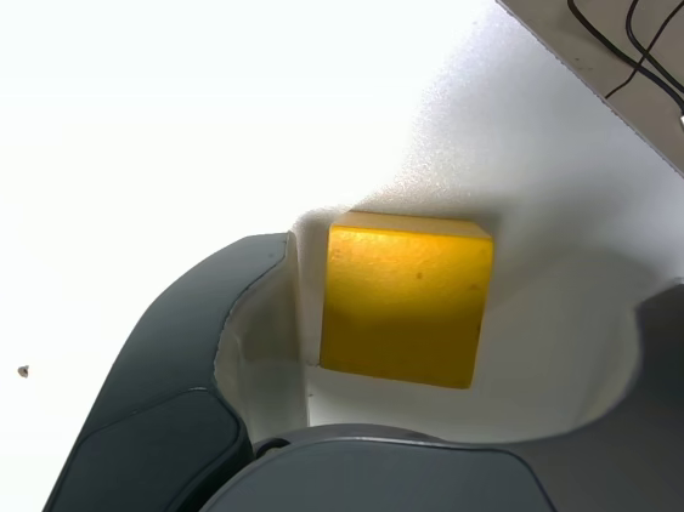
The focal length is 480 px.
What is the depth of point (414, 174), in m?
0.149
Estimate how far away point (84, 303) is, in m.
0.190
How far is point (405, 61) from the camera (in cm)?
14.2
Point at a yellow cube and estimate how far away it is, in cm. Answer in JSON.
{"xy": [407, 280], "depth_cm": 12.1}
